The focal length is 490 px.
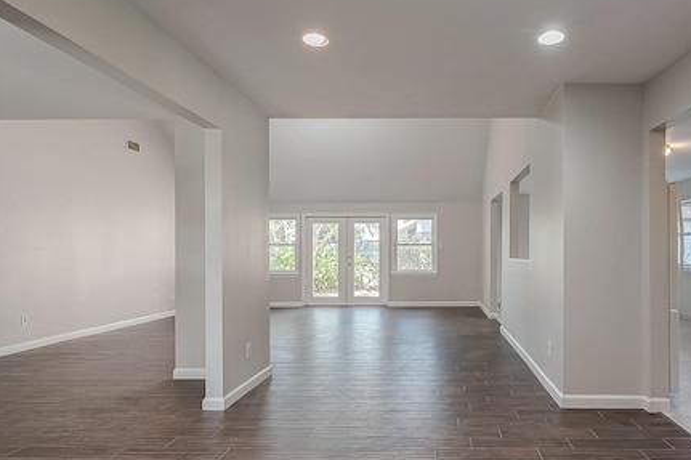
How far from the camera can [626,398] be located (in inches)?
138

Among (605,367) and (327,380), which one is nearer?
(605,367)

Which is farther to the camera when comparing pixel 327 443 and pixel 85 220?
pixel 85 220

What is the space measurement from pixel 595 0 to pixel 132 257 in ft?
25.4

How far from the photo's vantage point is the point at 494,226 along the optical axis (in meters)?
8.15

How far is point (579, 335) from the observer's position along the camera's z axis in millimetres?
3541

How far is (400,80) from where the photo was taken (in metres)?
3.54

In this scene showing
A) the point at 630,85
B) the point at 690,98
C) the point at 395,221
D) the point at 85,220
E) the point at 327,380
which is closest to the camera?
the point at 690,98

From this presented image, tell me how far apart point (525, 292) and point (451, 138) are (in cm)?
379

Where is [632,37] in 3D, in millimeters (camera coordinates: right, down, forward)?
(1656, -1111, 2633)

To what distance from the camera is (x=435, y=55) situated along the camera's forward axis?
119 inches

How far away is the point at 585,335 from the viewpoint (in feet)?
11.6

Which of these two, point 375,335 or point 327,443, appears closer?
point 327,443

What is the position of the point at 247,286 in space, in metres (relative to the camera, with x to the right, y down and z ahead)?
(-0.80, 0.47, 4.32)

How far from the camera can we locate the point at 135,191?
8363 millimetres

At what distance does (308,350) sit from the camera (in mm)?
5959

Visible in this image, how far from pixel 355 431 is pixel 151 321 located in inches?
243

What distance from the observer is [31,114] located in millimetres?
4896

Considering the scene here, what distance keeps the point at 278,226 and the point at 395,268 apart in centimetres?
251

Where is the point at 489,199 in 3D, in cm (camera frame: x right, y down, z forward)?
(244, -51, 802)

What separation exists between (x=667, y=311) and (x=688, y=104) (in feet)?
4.98

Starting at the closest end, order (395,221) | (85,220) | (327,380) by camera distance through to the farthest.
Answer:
(327,380) < (85,220) < (395,221)

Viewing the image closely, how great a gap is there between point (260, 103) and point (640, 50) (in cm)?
297
